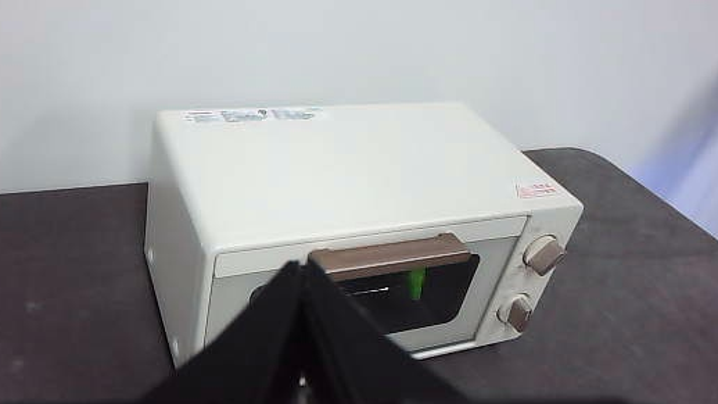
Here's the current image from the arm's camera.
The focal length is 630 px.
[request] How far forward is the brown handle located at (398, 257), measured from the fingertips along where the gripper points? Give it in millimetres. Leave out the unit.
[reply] 327
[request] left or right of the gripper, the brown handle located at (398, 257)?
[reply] right
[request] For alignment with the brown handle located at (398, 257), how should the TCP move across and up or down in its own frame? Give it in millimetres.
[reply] right: 76, then down: 176
